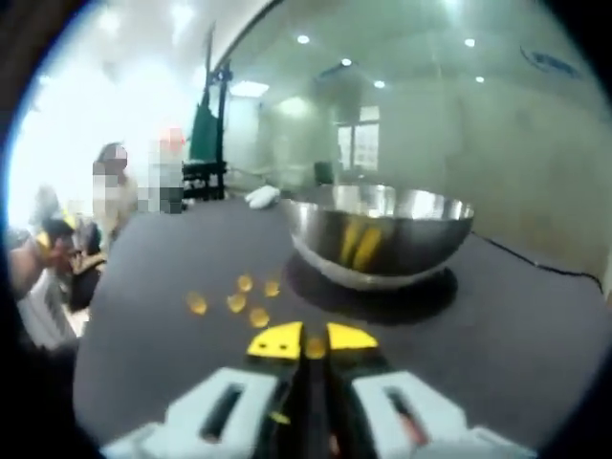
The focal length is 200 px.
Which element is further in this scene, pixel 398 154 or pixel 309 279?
pixel 398 154

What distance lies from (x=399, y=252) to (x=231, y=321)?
0.452ft

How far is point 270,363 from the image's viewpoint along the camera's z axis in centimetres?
6.3

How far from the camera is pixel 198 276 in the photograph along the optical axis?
0.204 meters

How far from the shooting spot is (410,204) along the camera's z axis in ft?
0.805

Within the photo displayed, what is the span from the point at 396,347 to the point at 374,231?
88mm

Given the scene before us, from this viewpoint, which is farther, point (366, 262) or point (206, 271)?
point (206, 271)

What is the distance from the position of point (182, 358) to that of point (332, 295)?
144mm

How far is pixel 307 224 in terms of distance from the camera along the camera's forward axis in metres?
0.142

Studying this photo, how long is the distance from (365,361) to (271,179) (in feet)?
3.762

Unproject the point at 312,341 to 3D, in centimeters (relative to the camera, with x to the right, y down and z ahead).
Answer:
(-0.1, 7.8, 12.8)

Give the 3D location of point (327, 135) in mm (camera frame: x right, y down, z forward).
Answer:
(52, -385, 735)

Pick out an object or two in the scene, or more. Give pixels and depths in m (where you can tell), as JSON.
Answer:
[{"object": "black cable", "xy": [535, 263]}, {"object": "stainless steel bowl", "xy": [381, 232], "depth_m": 0.114}, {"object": "dark table", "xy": [497, 335]}, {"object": "yellow QQ candy", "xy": [314, 347], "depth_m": 0.124}]

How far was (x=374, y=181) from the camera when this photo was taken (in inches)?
25.04

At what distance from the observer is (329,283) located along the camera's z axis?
208 millimetres

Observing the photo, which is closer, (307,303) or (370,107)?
(307,303)

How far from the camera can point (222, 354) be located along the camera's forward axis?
11.0cm

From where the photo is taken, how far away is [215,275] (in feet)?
0.688
